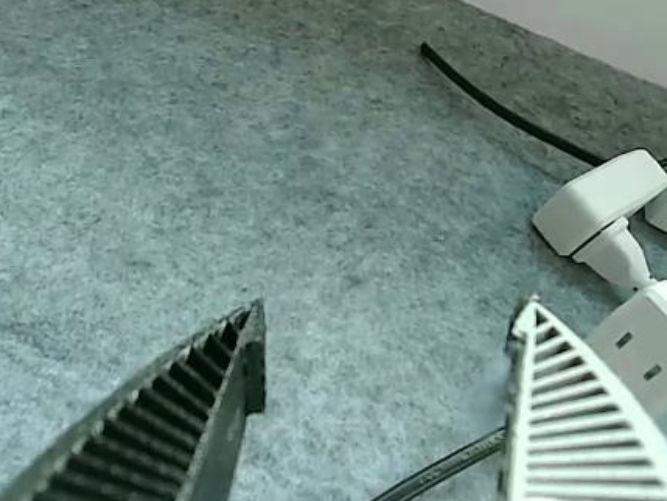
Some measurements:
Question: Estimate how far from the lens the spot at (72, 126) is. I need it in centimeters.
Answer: 26.2 centimeters

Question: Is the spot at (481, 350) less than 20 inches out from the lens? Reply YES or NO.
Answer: YES

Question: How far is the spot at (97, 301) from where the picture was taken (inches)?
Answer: 8.6 inches

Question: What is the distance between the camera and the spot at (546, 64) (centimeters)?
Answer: 38.6 centimeters

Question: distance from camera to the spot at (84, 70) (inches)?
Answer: 11.1 inches

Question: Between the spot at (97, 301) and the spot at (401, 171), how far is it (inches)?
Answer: 5.5 inches

